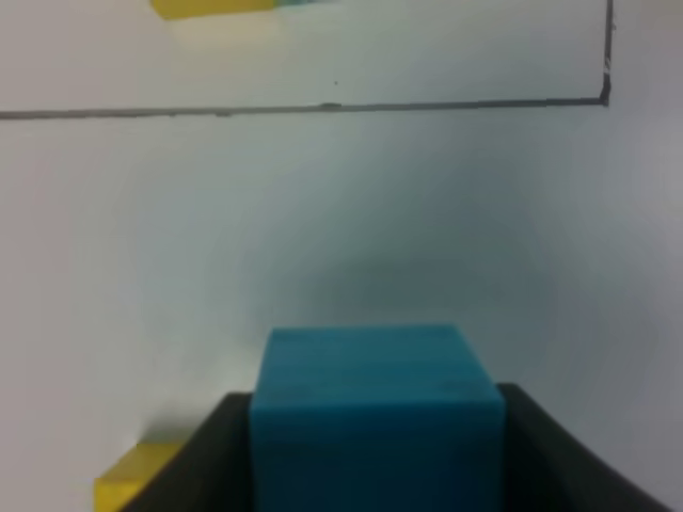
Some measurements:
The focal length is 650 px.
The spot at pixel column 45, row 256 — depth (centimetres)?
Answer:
~23.1 cm
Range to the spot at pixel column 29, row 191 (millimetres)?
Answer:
~231 mm
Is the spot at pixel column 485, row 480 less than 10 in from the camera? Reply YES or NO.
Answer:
YES
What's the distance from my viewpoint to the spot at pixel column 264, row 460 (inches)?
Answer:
~3.9 in
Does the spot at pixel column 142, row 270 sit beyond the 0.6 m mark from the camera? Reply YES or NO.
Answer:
NO
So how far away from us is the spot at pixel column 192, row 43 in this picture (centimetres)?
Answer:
~22.8 cm
